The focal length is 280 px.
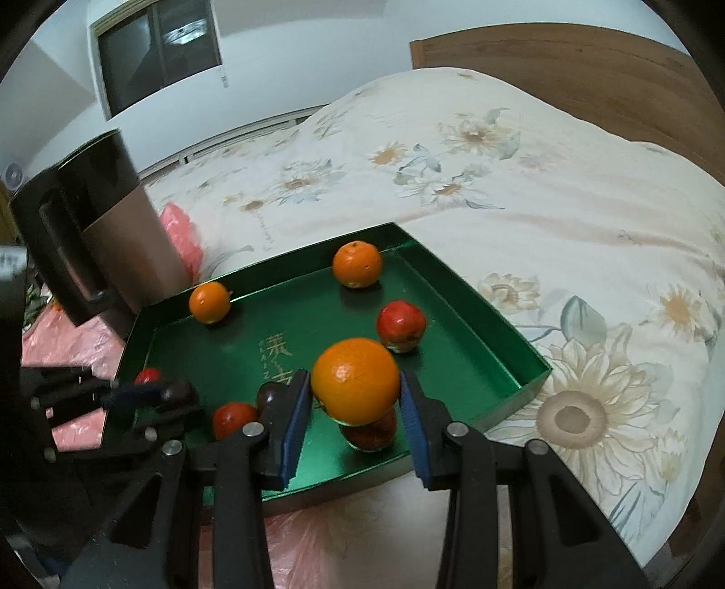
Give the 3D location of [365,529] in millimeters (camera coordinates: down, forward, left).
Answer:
(119, 112, -6)

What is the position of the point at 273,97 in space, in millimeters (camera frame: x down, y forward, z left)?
(-1400, 1446, 552)

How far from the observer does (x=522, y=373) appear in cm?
15.4

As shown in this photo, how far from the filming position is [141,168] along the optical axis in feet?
4.526

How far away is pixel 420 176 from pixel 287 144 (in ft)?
2.096

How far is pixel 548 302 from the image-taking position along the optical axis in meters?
0.193

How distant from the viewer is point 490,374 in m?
0.171

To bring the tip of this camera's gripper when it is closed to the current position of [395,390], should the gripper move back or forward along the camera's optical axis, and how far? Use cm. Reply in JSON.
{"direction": "back", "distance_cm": 2.2}

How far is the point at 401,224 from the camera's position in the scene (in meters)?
0.328

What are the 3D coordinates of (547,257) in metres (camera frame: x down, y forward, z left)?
(-0.047, 0.232, -0.196)

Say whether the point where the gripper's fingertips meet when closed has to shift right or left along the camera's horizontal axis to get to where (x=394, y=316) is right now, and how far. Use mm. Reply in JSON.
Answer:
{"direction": "right", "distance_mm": 25}

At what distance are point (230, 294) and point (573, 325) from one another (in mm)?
320

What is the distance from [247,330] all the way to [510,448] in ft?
0.730

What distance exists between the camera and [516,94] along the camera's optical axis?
0.459 metres

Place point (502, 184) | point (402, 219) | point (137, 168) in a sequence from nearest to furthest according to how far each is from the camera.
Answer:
1. point (402, 219)
2. point (502, 184)
3. point (137, 168)

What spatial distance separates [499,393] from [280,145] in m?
1.028

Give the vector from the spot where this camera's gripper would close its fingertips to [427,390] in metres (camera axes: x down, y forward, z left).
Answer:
(0.020, 0.043, -0.047)

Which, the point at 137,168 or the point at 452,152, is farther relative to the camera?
the point at 137,168

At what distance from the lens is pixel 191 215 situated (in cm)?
49.9

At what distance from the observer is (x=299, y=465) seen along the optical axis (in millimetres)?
143

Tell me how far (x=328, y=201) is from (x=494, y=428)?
0.373 meters

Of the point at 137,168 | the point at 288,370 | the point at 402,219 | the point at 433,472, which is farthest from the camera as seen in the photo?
the point at 137,168

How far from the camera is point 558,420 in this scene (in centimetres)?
12.7

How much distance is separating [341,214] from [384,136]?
0.325m

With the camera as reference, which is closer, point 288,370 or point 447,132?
point 288,370

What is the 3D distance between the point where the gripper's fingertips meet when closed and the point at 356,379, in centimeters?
2.8

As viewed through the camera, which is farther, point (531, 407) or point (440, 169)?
point (440, 169)
